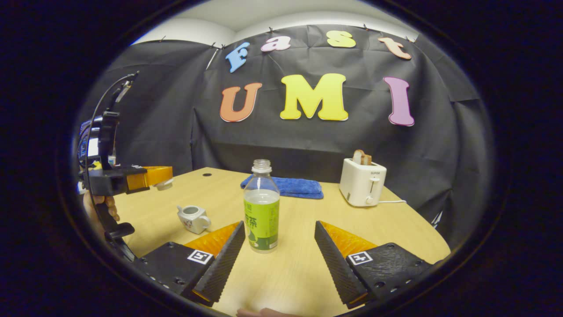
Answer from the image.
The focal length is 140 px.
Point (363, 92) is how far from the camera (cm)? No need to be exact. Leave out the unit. 57
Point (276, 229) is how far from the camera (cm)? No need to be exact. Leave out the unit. 25
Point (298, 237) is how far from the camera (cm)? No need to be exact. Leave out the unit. 30
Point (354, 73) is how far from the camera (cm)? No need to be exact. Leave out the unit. 57
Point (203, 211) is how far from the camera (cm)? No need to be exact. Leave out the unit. 30
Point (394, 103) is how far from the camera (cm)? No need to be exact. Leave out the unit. 48
